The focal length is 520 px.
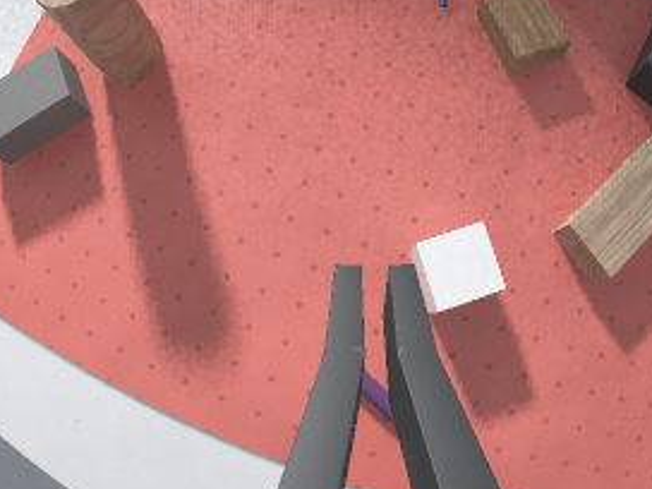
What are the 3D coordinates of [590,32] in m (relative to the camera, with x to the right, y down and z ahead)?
(0.156, -0.116, 0.254)

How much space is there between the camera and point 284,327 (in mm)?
242

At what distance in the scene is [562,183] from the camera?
24.4 cm

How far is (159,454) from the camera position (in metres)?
0.24

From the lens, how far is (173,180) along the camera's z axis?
255 mm

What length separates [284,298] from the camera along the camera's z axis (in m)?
0.24

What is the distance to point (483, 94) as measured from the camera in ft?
0.83

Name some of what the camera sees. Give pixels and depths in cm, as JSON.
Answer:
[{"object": "cylinder", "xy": [99, 10], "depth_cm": 19.8}, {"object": "block", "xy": [523, 27], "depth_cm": 23.5}]

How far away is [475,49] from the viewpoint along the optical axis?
0.26 m

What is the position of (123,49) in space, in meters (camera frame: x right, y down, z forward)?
(-0.102, -0.094, 0.231)

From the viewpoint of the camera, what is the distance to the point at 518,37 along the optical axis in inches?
9.24
